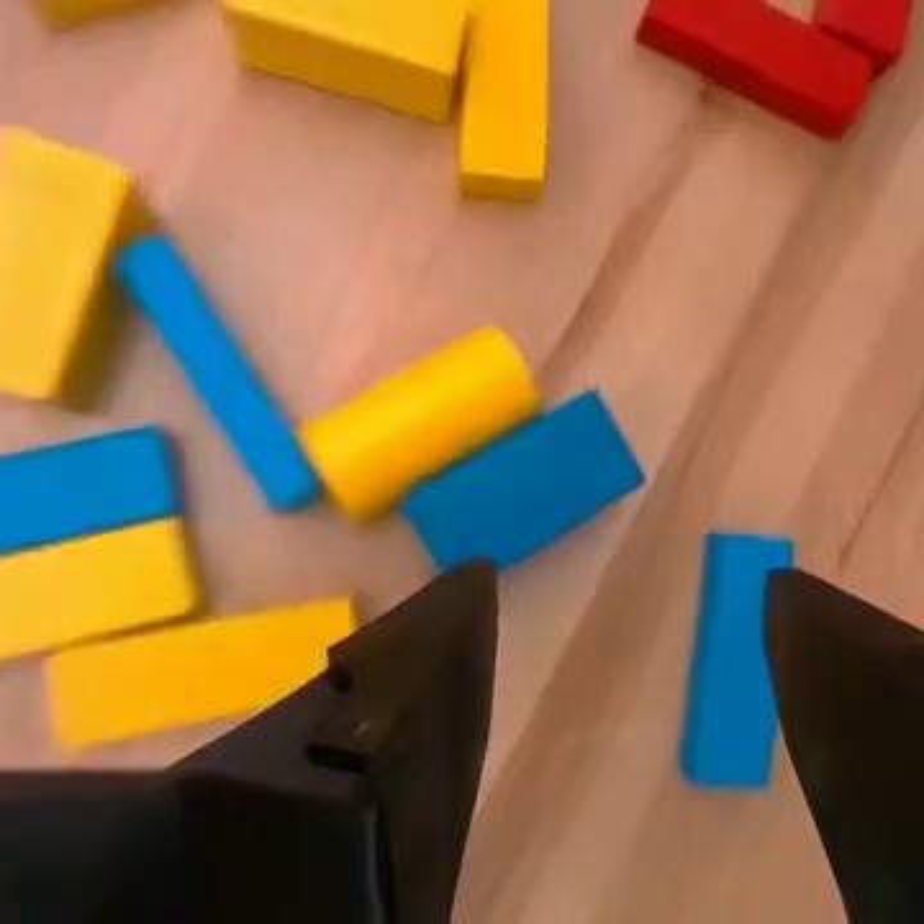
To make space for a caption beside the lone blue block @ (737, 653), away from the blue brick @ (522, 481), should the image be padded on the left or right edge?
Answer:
right
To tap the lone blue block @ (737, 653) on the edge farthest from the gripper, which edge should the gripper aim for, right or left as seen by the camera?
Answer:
right
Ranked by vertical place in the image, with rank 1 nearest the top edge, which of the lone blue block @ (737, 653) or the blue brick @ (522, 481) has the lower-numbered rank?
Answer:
the blue brick
